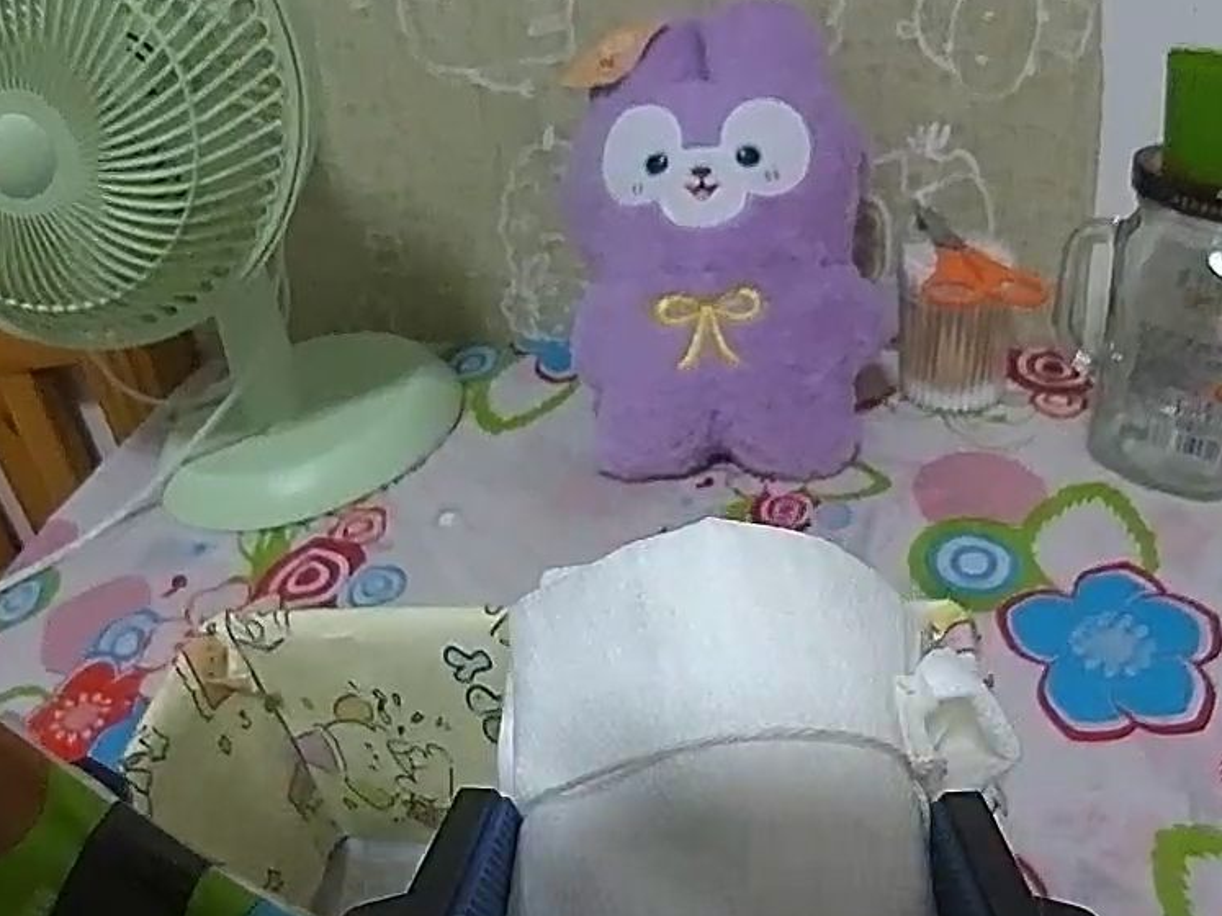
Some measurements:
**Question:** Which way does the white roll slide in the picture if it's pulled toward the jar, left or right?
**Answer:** right

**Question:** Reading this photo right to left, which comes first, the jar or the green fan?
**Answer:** the jar

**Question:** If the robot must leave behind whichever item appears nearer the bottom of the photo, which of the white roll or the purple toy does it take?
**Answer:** the purple toy

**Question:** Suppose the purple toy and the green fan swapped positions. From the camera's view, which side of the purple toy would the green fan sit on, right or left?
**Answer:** right

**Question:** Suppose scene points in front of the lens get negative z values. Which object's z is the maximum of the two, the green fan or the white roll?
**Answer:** the white roll

